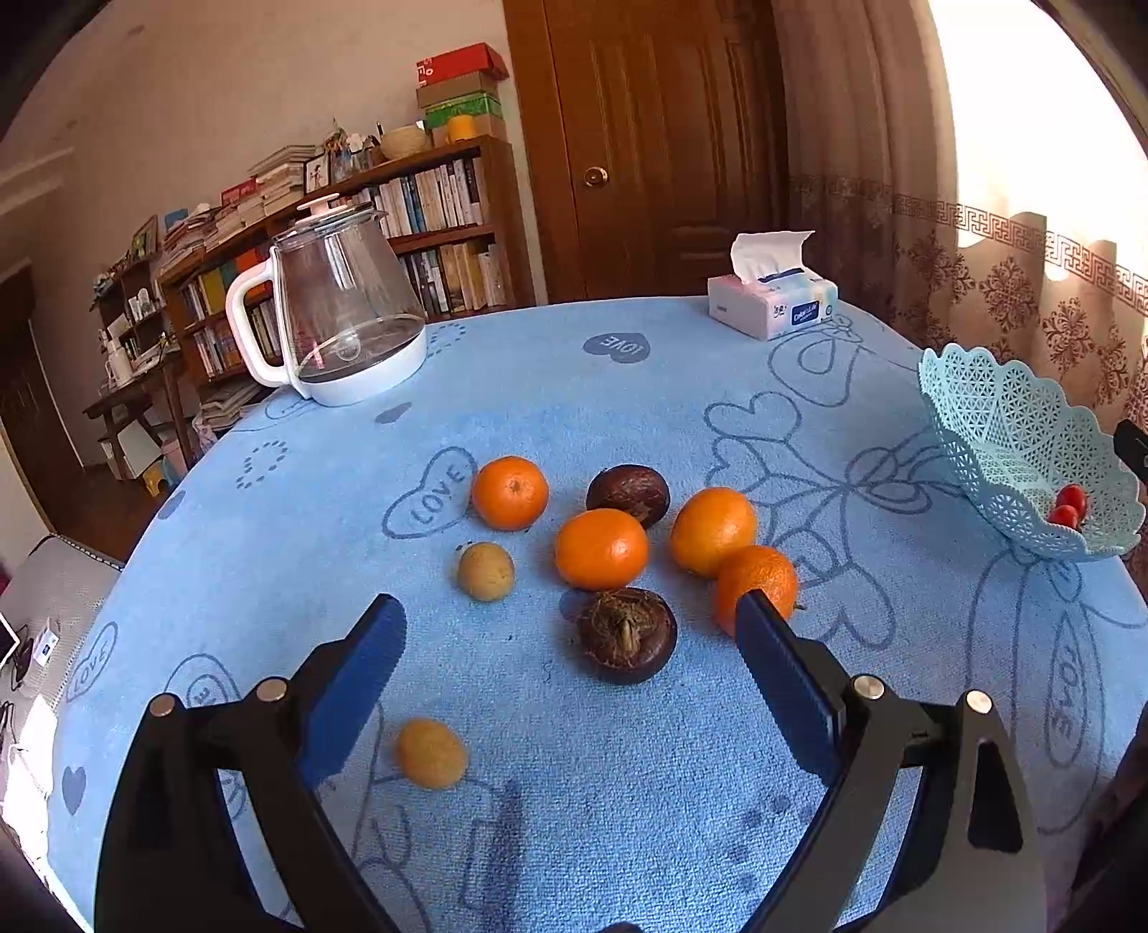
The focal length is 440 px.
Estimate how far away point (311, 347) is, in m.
0.367
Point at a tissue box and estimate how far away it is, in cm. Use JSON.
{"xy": [783, 303], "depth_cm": 37.8}
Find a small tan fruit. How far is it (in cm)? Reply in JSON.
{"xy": [484, 568], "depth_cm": 19.1}
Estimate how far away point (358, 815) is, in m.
0.116
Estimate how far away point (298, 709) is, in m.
0.062
